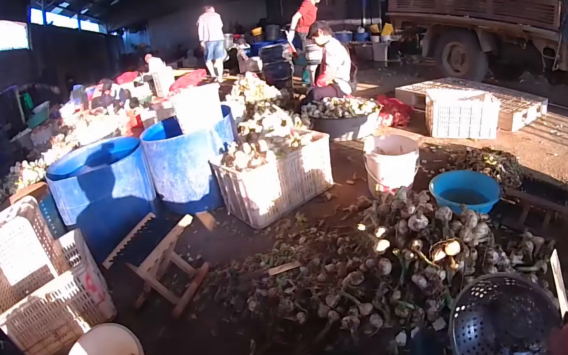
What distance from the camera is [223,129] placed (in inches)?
66.90

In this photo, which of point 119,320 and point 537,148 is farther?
point 537,148

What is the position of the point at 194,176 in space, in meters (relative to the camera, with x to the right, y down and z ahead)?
(-0.491, -0.012, 1.725)

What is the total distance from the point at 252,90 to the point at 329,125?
4.300 ft

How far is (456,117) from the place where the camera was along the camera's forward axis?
7.022 ft

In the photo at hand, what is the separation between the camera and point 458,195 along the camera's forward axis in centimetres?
138.1

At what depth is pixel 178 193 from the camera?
1782 mm

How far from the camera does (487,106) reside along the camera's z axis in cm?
210.5

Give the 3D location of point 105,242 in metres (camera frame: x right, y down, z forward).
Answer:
(-0.976, 0.316, 1.531)

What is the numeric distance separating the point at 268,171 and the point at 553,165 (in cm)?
190.1

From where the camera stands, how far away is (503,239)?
1126 millimetres

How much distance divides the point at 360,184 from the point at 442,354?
115.8 centimetres

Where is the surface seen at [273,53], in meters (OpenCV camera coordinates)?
(-0.182, -1.599, 3.999)

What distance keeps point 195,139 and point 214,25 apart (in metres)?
6.155

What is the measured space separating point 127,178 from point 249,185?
2.111 ft

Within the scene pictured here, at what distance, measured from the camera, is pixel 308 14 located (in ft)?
14.509

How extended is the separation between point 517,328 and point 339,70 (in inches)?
110.78

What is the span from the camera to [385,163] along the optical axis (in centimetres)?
148.8

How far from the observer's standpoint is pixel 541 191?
42.88 inches
